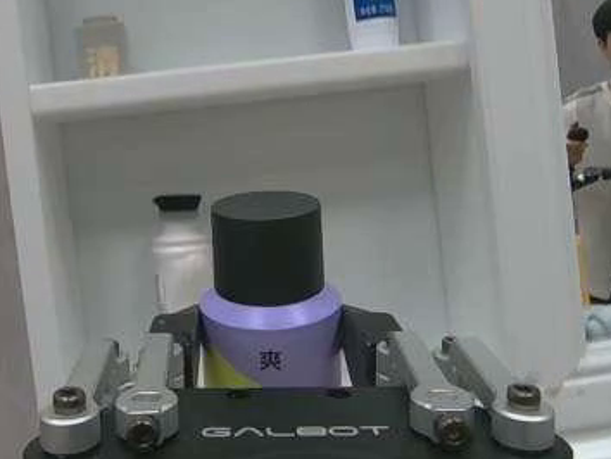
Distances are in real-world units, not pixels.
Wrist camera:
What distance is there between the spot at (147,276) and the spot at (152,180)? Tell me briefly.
Somewhere around 2.8 inches.
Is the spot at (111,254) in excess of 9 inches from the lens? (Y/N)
Y
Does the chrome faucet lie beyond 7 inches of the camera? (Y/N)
I can't answer that: there isn't a chrome faucet in the photo.
